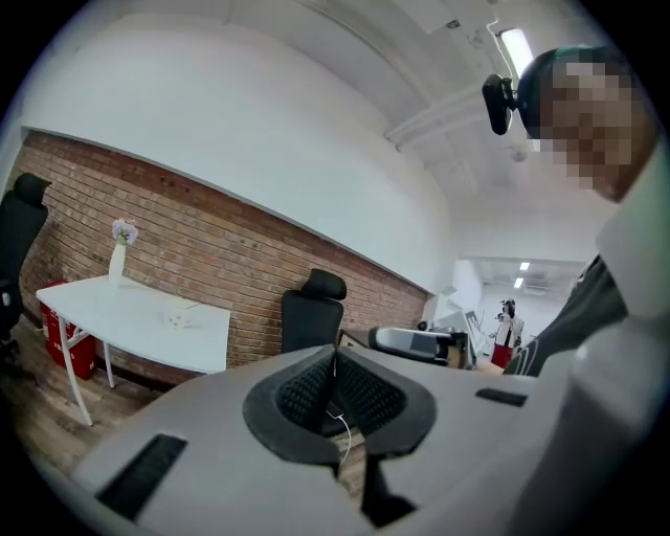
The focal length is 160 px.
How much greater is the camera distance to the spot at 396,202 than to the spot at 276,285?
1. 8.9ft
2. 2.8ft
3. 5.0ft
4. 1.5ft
4.
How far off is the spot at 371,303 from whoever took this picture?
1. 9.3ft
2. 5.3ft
2.
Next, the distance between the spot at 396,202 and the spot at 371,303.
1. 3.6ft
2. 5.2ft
1.
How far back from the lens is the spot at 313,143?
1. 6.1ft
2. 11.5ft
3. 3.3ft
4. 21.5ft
3.
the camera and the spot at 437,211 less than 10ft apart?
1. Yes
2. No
1.
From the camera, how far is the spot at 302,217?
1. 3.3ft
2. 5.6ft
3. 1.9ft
1.
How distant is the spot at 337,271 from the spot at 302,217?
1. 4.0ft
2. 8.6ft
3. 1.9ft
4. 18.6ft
3.
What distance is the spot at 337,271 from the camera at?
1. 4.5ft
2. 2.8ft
1.
